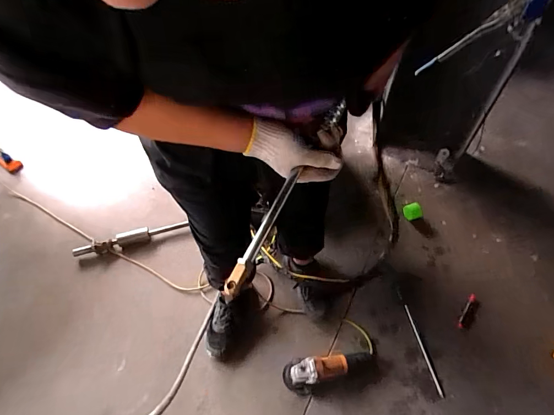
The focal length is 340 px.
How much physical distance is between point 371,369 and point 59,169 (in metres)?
1.638

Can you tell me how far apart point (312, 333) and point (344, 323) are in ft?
0.402

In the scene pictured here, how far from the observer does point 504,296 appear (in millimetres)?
1292

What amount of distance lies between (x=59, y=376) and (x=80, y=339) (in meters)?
0.120

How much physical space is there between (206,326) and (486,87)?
1.421 m

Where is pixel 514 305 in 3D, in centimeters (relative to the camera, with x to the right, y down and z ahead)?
(88.6, 36.7, 126.8)

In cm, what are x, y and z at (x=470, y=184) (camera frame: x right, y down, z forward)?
(90.7, -11.0, 159.4)

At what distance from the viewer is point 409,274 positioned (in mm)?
1317

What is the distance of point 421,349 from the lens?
3.760 ft

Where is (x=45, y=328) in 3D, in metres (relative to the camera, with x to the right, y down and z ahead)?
(-0.825, 0.432, 1.212)

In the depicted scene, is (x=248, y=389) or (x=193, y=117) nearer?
(x=193, y=117)

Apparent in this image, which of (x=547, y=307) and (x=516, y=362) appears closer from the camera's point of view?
(x=516, y=362)

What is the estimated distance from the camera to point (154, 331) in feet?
4.029

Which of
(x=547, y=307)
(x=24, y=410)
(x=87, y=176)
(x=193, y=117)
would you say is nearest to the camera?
(x=193, y=117)

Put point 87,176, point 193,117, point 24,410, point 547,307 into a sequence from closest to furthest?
1. point 193,117
2. point 24,410
3. point 547,307
4. point 87,176

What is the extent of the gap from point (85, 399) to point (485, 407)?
1251mm

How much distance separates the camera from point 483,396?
42.35 inches

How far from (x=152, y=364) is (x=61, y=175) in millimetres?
1044

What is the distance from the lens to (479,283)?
1335 mm

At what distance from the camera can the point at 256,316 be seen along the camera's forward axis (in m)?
1.210

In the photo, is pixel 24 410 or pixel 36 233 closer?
pixel 24 410

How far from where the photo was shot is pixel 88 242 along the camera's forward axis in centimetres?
136.9

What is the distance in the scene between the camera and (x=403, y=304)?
1246 mm
